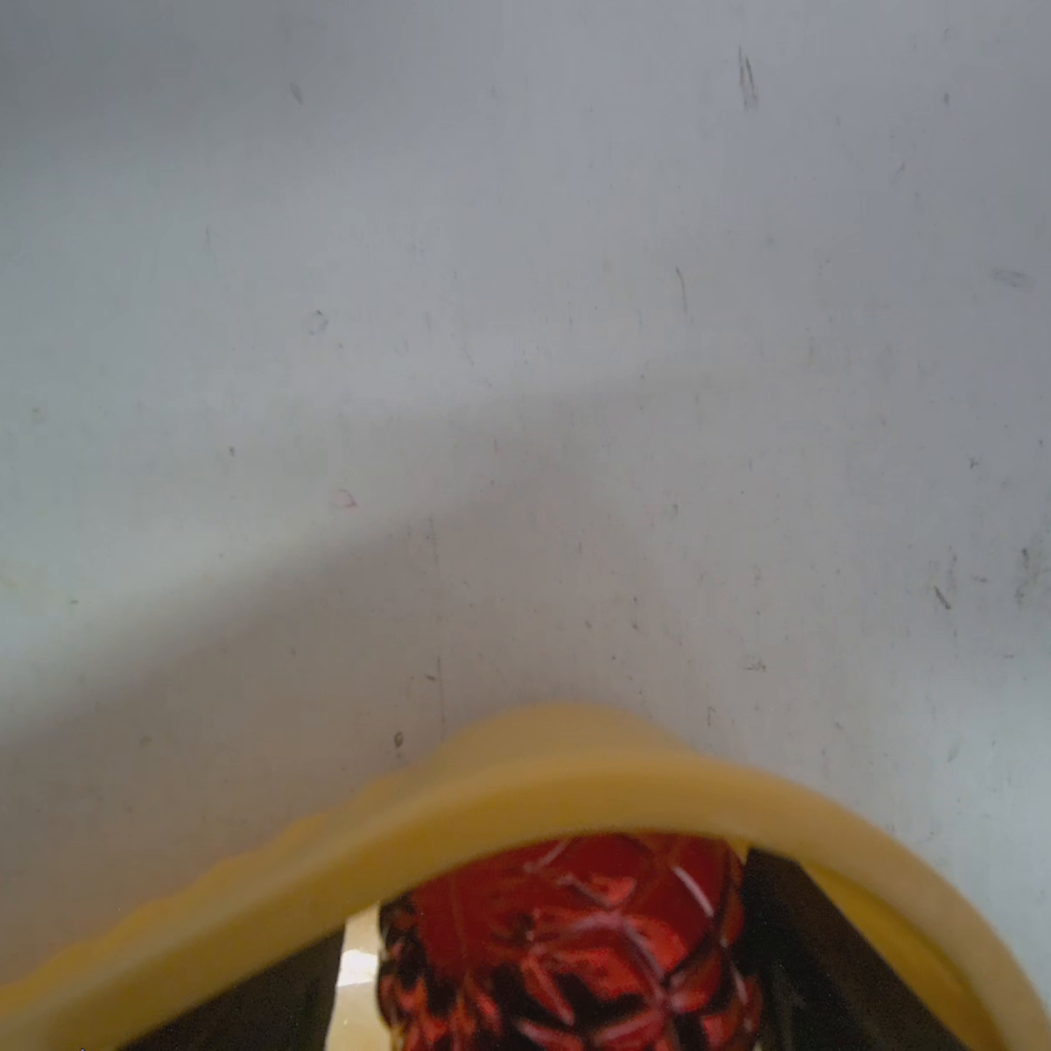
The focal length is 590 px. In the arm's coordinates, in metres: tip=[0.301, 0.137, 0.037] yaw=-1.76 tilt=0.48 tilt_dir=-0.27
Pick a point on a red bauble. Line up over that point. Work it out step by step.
Red bauble: pixel (574, 935)
Where the gripper would land: (517, 878)
Offset right in the image ≈ 0.005 m
Offset up in the image ≈ 0.004 m
Image right, in the arm's axes = (cos(yaw), sin(yaw)) = (cos(-1.76), sin(-1.76)) = (-0.188, -0.982)
Image up, in the arm's axes = (-sin(yaw), cos(yaw)) = (0.982, -0.188)
Move = offset right * image right + offset up * image up = 0.005 * (-0.188, -0.982) + 0.004 * (0.982, -0.188) = (0.003, -0.006) m
Goal = tip + move = (0.301, 0.137) + (0.003, -0.006) = (0.304, 0.131) m
Distance to move = sqrt(0.003^2 + (-0.006)^2) = 0.007 m
Lined up before moving (within 0.02 m)? 0.007 < 0.02, so yes
